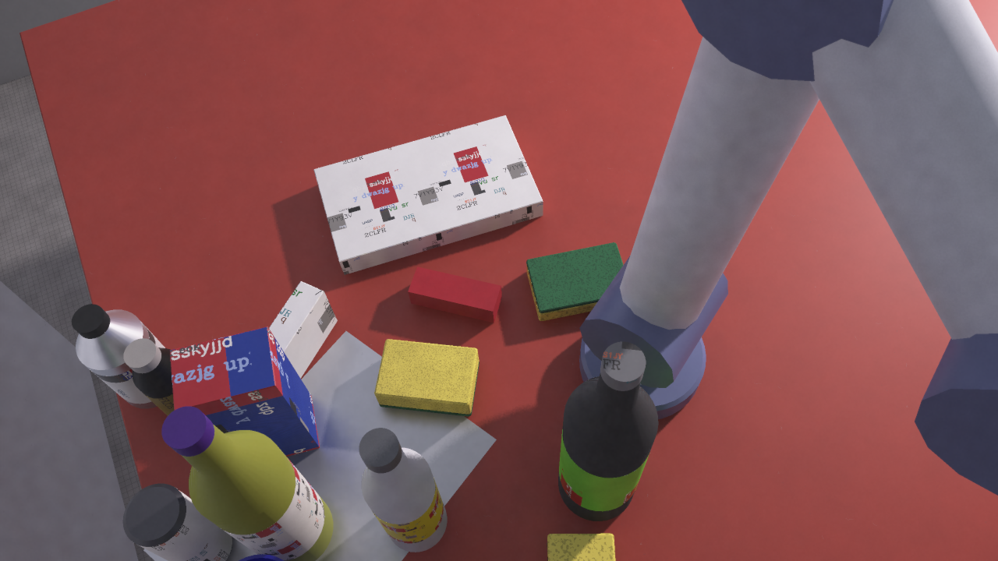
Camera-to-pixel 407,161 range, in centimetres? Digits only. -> 101
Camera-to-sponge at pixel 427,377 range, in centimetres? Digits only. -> 87
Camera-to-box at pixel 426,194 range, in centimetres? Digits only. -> 98
